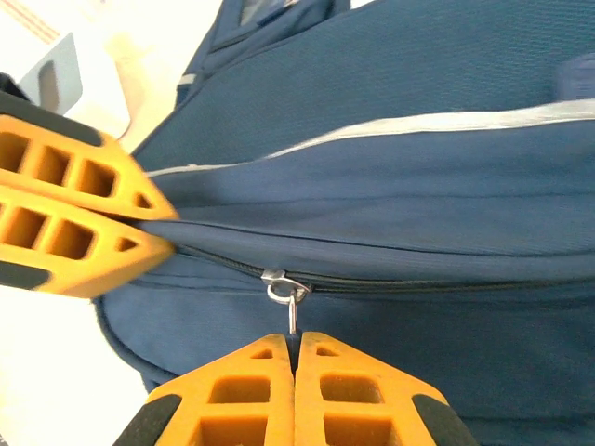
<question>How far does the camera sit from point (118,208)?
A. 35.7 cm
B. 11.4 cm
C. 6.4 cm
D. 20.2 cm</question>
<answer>B</answer>
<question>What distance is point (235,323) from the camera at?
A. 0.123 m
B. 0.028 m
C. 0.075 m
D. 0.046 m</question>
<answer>A</answer>
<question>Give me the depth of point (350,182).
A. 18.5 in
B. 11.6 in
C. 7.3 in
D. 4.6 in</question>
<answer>D</answer>
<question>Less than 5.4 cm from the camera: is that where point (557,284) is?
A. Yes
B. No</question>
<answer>B</answer>
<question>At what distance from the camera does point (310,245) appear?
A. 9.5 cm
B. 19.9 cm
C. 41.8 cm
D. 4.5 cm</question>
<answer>A</answer>
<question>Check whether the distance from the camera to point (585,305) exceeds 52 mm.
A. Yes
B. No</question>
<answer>A</answer>
